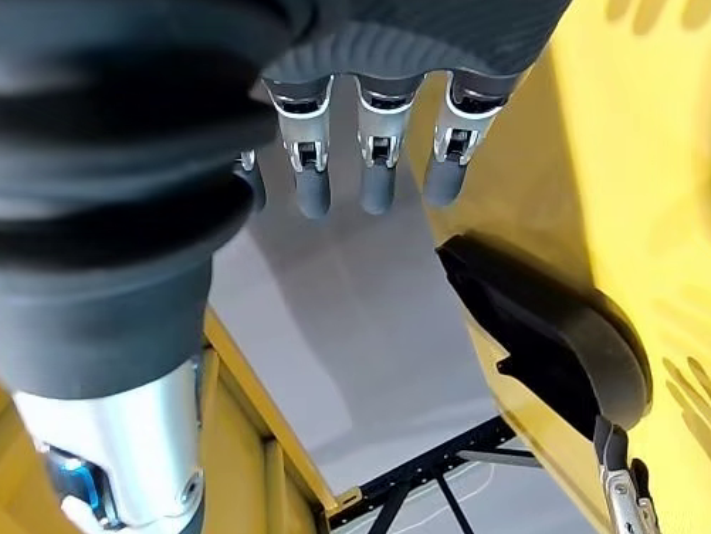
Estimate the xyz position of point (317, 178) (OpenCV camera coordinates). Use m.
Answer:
(-0.015, -0.036, 0.182)

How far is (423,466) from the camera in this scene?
80.6 centimetres

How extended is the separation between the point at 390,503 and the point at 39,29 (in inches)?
33.27

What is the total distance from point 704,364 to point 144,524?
32.6cm

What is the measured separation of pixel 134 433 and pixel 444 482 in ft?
2.75

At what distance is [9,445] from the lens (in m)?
0.22

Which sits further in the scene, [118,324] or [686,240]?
[686,240]

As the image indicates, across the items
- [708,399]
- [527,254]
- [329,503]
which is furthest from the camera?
[329,503]

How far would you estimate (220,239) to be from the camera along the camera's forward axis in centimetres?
6.0

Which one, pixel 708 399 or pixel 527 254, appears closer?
pixel 708 399

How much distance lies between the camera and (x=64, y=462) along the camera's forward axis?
6.5 cm

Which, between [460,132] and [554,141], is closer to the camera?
[460,132]

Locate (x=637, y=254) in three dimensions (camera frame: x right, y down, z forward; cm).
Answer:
(18.5, -0.8, 29.5)

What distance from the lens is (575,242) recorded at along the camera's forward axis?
1.178ft

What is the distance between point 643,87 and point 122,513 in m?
0.28

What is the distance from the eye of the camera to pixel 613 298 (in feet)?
1.14

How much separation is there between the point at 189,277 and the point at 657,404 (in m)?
0.41

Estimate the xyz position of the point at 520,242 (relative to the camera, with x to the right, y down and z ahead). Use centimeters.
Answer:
(16.5, -2.5, 45.0)

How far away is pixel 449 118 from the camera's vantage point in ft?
0.48

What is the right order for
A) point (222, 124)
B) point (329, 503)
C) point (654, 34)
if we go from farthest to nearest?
point (329, 503) → point (654, 34) → point (222, 124)

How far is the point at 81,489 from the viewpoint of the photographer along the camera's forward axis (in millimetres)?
66

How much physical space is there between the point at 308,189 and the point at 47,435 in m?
0.14

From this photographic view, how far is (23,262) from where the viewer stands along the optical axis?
1.90 inches
